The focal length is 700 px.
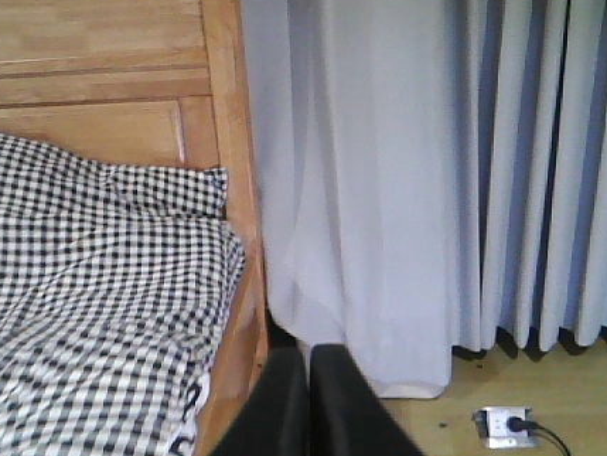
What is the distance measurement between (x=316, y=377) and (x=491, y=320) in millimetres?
1607

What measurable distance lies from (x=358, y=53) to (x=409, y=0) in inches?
5.17

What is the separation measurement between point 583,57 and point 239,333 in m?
0.879

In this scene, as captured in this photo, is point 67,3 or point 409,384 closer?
point 67,3

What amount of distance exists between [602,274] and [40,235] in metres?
1.207

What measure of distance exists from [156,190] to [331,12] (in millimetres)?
464

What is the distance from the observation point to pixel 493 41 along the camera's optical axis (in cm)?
141.7

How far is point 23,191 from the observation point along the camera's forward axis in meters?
1.216

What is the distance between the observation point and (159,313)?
949mm

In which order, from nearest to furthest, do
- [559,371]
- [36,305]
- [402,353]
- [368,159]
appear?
1. [36,305]
2. [368,159]
3. [402,353]
4. [559,371]

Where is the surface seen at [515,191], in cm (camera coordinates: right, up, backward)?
(47.0, 8.0, -155.7)

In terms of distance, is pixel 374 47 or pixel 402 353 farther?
pixel 402 353

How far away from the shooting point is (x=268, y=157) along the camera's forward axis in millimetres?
1464

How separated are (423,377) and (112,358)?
2.891ft

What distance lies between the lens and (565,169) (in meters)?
1.506

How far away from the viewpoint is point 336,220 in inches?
55.94

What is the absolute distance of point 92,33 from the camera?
4.192ft

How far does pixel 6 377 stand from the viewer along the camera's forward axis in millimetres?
840

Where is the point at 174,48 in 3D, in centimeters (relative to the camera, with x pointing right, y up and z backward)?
(-22.7, 31.6, -123.8)

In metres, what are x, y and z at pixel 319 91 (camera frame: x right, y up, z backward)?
(0.032, 0.272, -1.393)

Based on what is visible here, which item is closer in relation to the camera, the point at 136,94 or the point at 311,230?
the point at 136,94

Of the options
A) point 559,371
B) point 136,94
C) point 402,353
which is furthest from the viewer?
point 559,371

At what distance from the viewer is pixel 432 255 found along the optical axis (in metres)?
1.477
